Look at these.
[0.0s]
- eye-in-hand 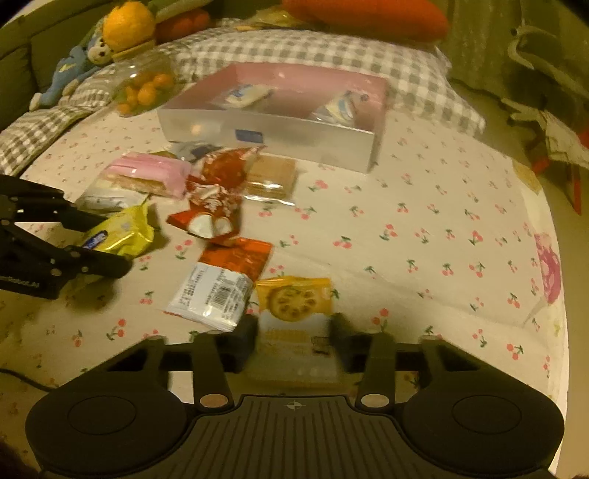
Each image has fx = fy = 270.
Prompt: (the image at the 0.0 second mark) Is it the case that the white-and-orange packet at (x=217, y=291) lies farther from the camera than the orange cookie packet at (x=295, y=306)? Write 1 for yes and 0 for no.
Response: 1

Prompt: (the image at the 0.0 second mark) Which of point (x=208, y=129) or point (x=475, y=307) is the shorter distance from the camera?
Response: point (x=475, y=307)

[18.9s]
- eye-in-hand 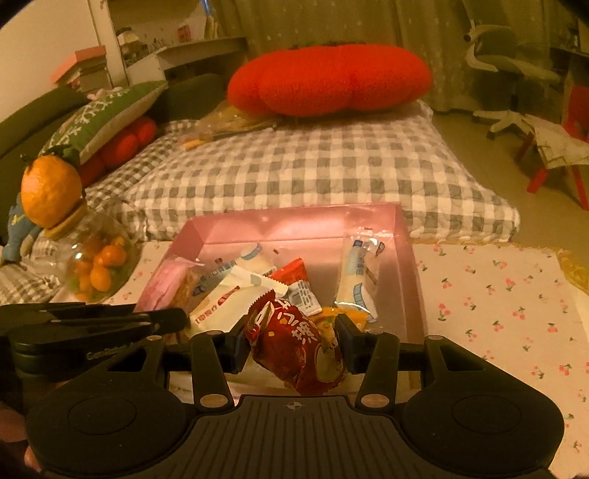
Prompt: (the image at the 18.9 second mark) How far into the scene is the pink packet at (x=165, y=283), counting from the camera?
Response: ~20.6 centimeters

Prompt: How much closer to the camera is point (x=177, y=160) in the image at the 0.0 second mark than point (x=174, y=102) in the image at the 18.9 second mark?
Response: 43.1 centimeters

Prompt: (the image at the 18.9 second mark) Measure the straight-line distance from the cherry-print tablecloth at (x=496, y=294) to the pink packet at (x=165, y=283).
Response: ~30.3 centimeters

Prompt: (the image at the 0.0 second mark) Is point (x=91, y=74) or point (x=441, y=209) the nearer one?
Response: point (x=441, y=209)

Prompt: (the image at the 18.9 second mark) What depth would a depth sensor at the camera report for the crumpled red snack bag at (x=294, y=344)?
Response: ~11.7 centimeters

